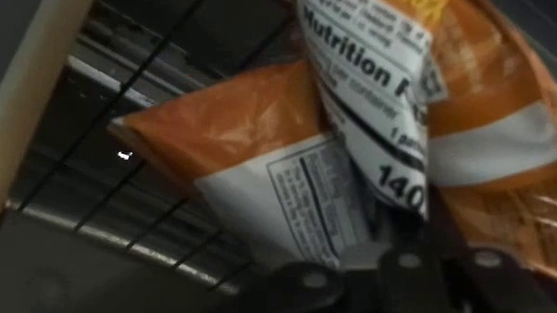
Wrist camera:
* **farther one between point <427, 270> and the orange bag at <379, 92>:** The orange bag at <379, 92>.
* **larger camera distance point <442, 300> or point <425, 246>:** Point <425, 246>.
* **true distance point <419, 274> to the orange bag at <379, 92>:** 1.7 inches.
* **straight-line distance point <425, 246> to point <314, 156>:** 1.4 inches.
